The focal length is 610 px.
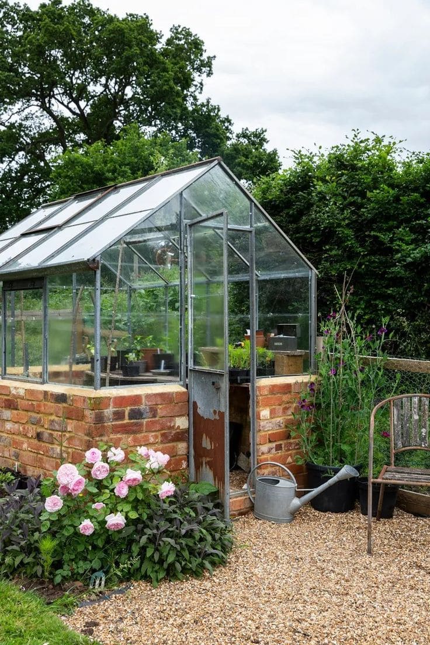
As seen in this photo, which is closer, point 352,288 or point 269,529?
point 269,529

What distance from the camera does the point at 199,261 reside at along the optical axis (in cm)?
469

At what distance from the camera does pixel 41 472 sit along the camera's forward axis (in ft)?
15.6

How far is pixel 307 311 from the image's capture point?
17.9 ft

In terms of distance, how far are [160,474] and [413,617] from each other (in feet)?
6.64

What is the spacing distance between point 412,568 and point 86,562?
1954 millimetres

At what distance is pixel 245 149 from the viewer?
60.1 feet

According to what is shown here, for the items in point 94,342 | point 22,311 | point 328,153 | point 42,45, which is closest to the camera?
point 94,342

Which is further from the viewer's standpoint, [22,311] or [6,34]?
[6,34]

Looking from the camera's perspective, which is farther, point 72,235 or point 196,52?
point 196,52

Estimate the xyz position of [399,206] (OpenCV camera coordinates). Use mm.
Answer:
(2012, -1266, 6676)

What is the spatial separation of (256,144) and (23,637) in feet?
60.0

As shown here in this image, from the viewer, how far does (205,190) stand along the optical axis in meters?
4.94

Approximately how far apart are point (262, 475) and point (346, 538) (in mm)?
918

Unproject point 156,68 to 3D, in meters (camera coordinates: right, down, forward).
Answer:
(-1.73, -7.57, 18.20)

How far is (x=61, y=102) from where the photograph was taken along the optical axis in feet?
62.2

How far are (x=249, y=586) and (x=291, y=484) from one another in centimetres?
129

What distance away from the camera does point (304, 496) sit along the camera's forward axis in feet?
15.1

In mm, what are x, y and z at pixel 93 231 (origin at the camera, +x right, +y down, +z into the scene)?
(-956, -718, 4801)

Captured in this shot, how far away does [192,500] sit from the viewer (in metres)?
4.11

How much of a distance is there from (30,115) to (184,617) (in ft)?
61.0

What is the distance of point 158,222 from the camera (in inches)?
182

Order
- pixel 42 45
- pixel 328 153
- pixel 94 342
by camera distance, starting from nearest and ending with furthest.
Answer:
pixel 94 342
pixel 328 153
pixel 42 45
